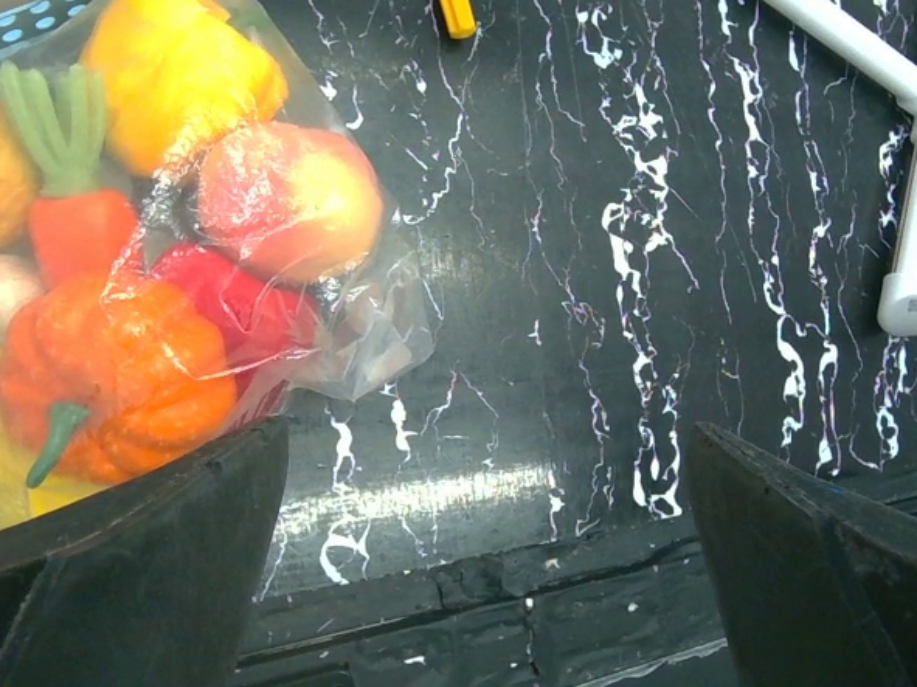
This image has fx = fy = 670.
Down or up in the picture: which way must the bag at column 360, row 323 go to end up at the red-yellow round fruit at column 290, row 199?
up
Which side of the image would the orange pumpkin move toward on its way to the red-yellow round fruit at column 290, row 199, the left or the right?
right
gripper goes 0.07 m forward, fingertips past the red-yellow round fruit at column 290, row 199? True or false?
false
